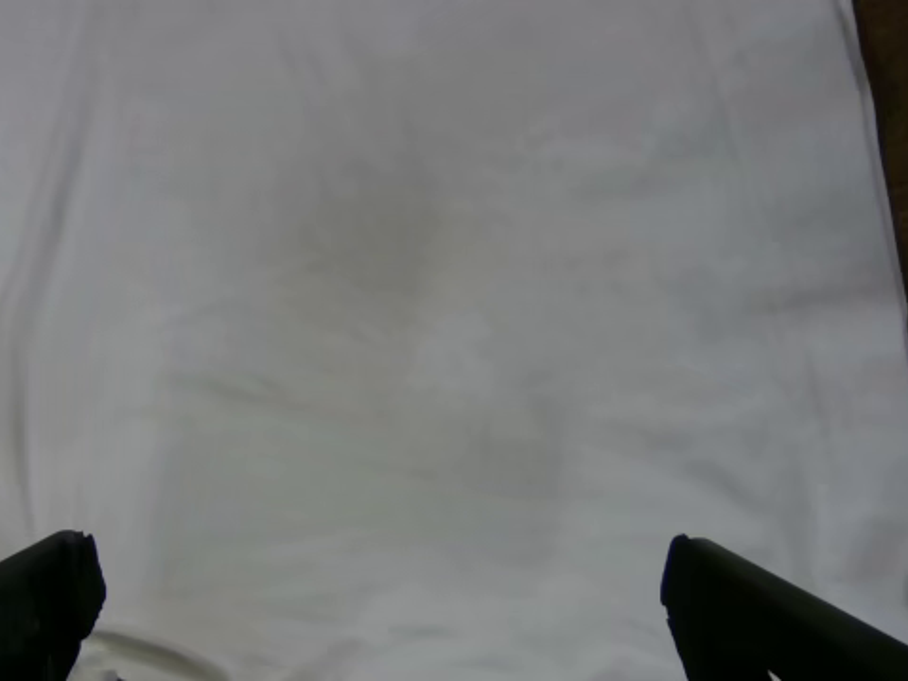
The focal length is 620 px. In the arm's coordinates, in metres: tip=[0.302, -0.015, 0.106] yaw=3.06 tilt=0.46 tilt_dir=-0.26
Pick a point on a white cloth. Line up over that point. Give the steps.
White cloth: pixel (364, 299)
Spot straight below the gripper: (550, 334)
Gap right in the picture: about -0.067 m
Gap up in the picture: about 0.002 m
Picture right, in the arm's axes = (cos(yaw), sin(yaw)) = (cos(3.06), sin(3.06)) = (-0.997, 0.082)
Picture up, in the arm's axes = (-sin(yaw), cos(yaw)) = (-0.082, -0.997)
Move = gap right * picture right + gap up * picture up = -0.067 * (-0.997, 0.082) + 0.002 * (-0.082, -0.997) = (0.067, -0.007) m
Goal = tip + move = (0.302, -0.015) + (0.067, -0.007) = (0.369, -0.022) m
Distance to move = sqrt(0.067^2 + (-0.007)^2) = 0.067 m
Already lined up (within 0.02 m)? 0.067 >= 0.02, so no
